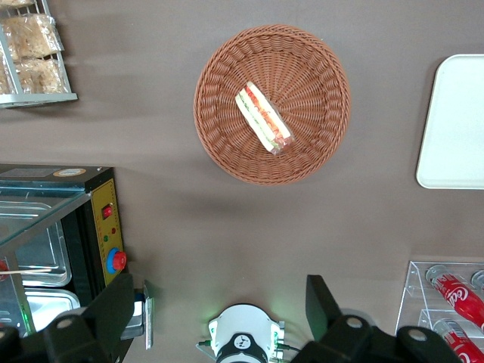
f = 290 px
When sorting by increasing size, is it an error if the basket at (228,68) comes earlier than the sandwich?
yes

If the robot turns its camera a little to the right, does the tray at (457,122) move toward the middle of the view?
yes

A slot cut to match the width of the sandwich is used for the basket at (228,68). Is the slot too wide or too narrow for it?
too narrow

